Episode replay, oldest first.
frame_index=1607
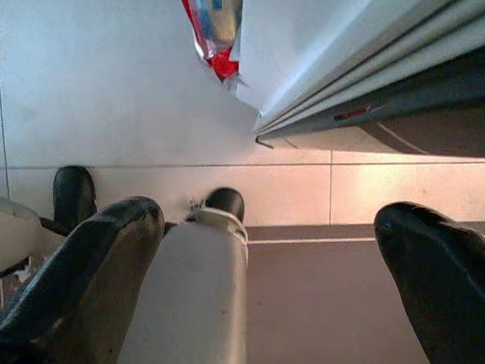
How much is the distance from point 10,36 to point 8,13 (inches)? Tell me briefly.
Close to 1.3 in.
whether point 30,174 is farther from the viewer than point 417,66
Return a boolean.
true
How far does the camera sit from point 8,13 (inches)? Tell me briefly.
Somewhere near 21.9 in.
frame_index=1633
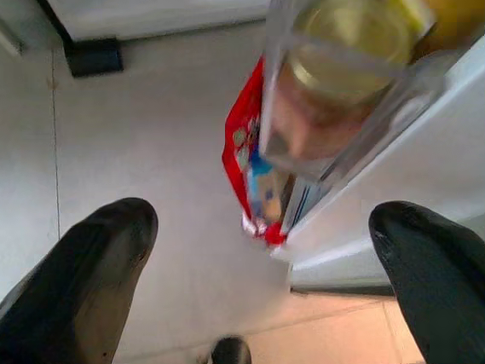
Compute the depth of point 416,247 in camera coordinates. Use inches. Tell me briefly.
Somewhere near 3.2 in.
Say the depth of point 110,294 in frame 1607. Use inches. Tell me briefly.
Around 2.8 in.
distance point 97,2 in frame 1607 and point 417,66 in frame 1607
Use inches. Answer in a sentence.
I get 23.8 in.
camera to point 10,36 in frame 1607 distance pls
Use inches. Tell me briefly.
Somewhere near 22.1 in.
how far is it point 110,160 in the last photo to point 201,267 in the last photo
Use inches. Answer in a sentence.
They're about 11.1 in apart.
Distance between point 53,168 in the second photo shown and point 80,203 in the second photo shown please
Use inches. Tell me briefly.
Roughly 3.7 in.
